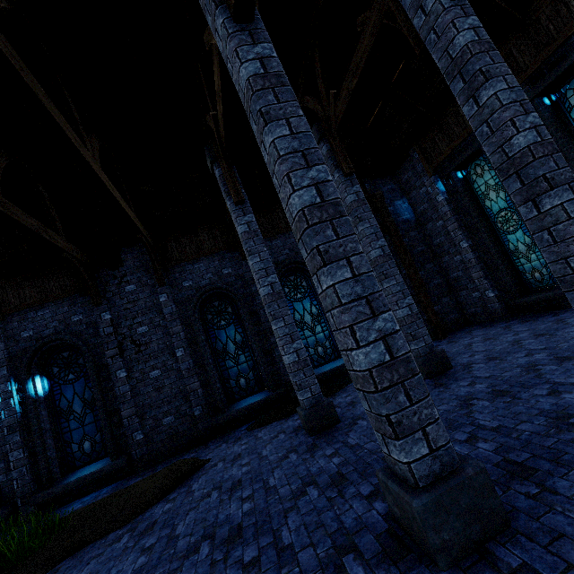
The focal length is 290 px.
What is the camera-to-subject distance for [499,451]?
3279mm

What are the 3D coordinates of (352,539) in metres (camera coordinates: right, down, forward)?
(0.64, 2.49, 2.83)

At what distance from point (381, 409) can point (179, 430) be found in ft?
27.7

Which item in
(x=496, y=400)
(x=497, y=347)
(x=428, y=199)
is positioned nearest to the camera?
(x=496, y=400)

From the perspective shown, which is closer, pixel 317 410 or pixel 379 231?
pixel 317 410

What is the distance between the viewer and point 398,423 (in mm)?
2447

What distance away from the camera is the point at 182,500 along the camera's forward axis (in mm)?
5348

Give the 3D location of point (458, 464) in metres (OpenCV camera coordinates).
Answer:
(1.47, 1.52, 2.46)

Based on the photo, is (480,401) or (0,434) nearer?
(480,401)

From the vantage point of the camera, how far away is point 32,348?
28.3 ft

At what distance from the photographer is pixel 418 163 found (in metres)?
11.2

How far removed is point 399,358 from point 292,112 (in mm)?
2722

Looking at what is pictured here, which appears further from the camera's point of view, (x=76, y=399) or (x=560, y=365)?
(x=76, y=399)

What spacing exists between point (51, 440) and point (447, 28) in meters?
13.0

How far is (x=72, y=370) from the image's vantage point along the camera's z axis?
9250 millimetres

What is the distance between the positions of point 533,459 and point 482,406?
5.21 ft

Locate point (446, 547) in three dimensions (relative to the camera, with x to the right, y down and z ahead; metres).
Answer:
(1.21, 1.98, 2.18)

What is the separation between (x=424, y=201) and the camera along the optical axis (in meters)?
11.6

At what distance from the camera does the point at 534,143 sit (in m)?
3.52

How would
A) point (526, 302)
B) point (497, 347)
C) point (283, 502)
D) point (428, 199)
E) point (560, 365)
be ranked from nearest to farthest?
point (283, 502)
point (560, 365)
point (497, 347)
point (526, 302)
point (428, 199)

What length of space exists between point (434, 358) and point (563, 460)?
4.09m

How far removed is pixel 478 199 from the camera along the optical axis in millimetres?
9859

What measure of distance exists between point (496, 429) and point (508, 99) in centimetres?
424
